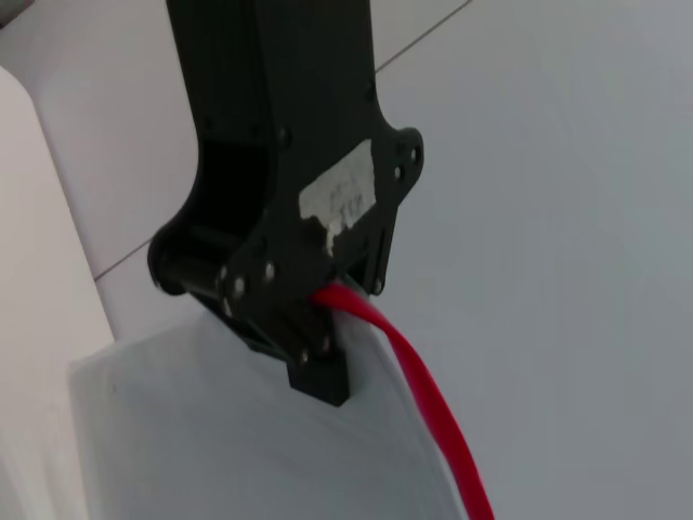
Quick check: how far is point (90, 28) from point (481, 81) (cm)?
Answer: 41.8 cm
Quick check: how far is point (76, 54) from point (119, 187) (cm)?
Answer: 17.1 cm
Quick check: how far is point (479, 276) from point (396, 40) (cm)?
Answer: 21.8 cm
